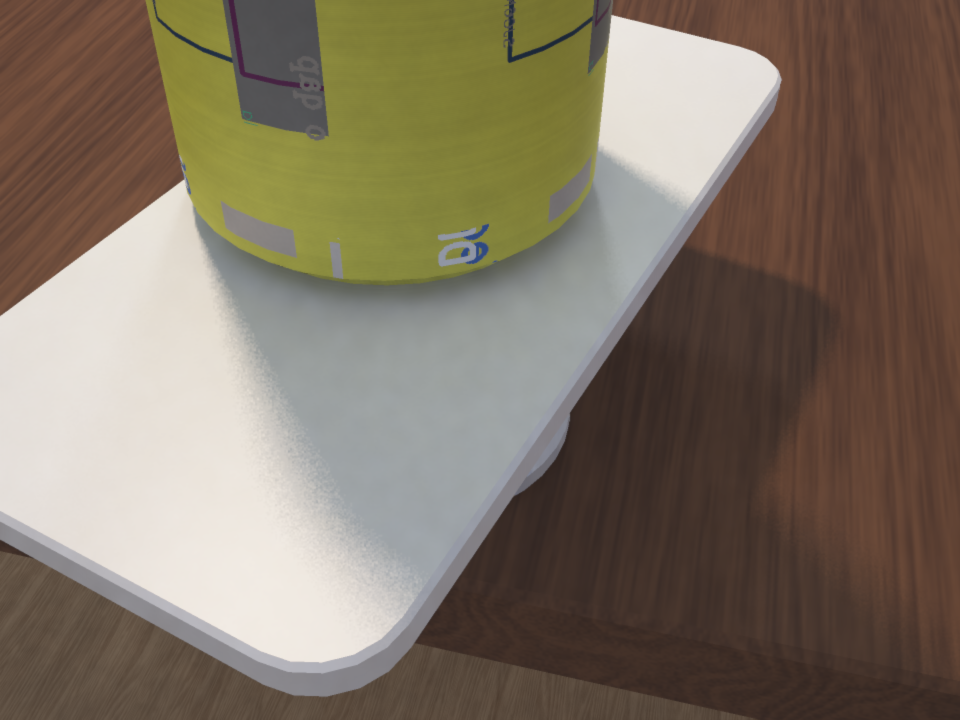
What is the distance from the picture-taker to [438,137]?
0.167 meters

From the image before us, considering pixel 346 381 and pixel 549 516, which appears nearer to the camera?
pixel 346 381

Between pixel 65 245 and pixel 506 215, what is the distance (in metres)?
0.169

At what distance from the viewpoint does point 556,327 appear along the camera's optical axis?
18.5 centimetres

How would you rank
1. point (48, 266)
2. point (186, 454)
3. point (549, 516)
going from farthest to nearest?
point (48, 266) > point (549, 516) > point (186, 454)

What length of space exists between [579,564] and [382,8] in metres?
0.123

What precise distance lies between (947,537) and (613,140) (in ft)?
0.369

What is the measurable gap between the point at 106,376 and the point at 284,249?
0.120 feet

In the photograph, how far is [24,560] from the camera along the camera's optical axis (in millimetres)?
1194

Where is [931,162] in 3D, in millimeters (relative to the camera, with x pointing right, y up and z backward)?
(143, 63, -335)

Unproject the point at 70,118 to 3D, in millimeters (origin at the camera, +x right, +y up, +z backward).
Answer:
(-135, 80, -349)

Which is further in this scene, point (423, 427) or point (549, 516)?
point (549, 516)

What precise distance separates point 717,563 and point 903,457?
57 millimetres

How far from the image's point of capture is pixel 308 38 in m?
0.154

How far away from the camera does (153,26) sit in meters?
0.177

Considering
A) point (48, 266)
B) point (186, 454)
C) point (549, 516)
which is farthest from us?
point (48, 266)

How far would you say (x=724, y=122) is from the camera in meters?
0.236

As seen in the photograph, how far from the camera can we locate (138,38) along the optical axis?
1.279 feet

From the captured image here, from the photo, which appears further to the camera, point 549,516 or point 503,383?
point 549,516

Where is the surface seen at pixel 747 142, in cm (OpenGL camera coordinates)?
(6.0, 4.9, -23.8)

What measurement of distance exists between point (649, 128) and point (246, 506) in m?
0.129

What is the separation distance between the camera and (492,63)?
161 millimetres

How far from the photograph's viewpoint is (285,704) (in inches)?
42.15
